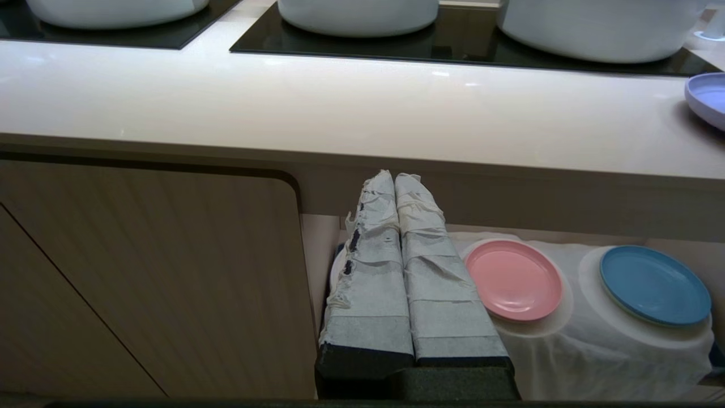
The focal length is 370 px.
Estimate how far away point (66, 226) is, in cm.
52.2
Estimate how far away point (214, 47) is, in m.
0.632
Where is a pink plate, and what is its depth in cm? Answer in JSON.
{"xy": [514, 273], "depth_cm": 80.9}
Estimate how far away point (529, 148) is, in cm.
42.7
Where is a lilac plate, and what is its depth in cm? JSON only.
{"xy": [706, 85], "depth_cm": 52.5}
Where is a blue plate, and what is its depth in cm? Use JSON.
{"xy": [653, 285], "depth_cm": 79.7}
